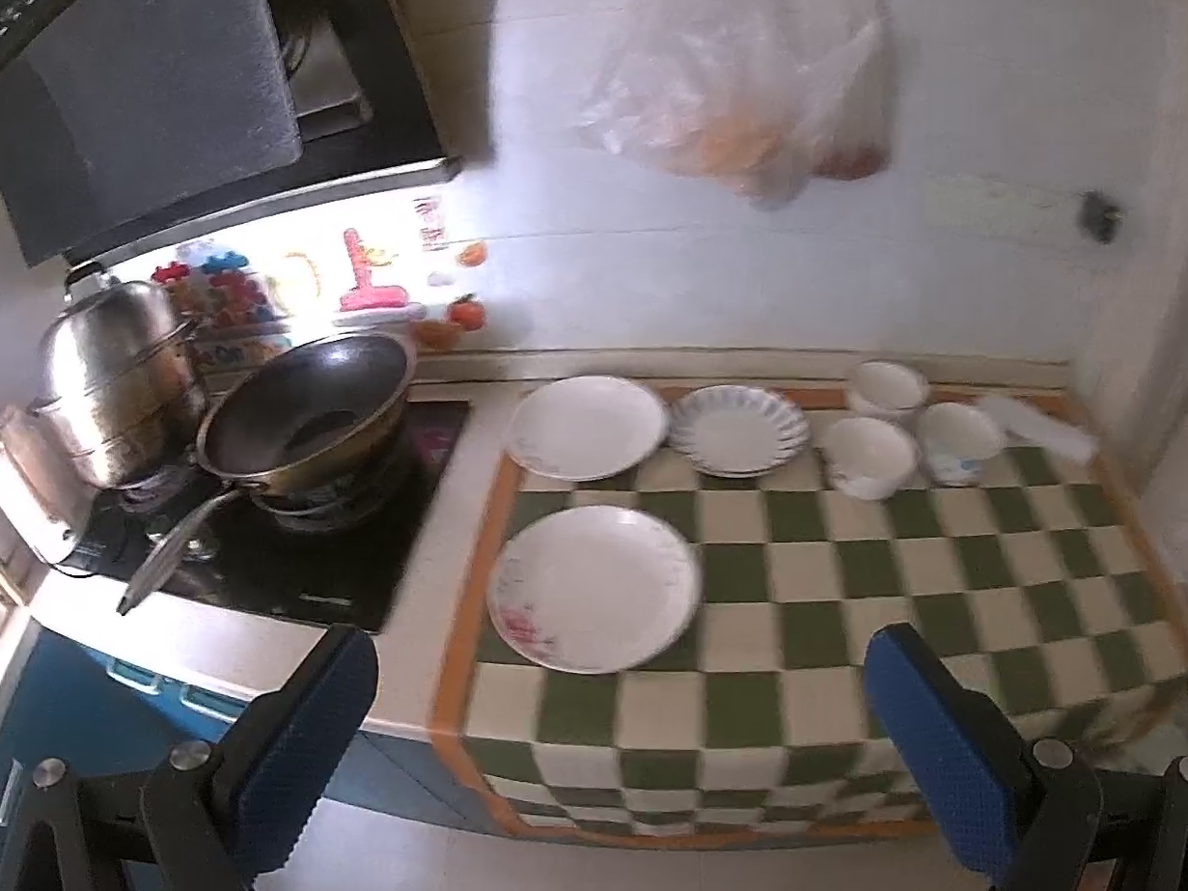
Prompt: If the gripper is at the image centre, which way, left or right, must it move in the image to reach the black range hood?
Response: Left

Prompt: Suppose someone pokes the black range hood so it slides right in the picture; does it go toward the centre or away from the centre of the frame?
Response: Toward the centre

